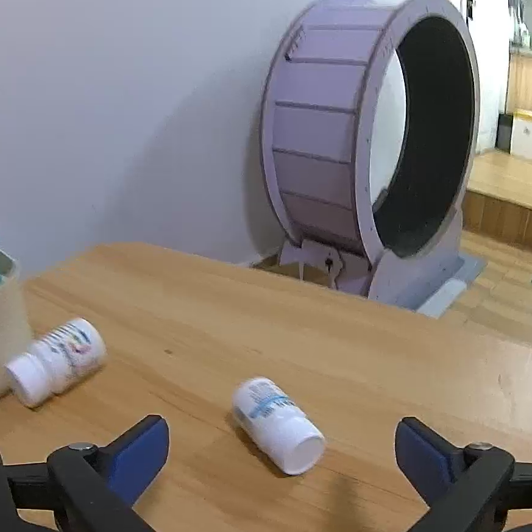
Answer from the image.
How far should the jaws open to grab the small white pill bottle at (264, 411) (metres)?
My estimate is 0.026 meters.

Can you estimate how long the small white pill bottle at (264, 411) is (metres)?
It comes to about 0.052 meters.

Tell me how far into the scene the purple cat wheel at (329, 67) sits, measured from the camera. In metres, please.
It's 0.910 meters away.

how far apart the container at (68, 353) and the small white pill bottle at (264, 411)
In metres, please.
They're about 0.125 meters apart.

Which is nearest the camera out of the container at (68, 353) and the small white pill bottle at (264, 411)?
The small white pill bottle, I think.

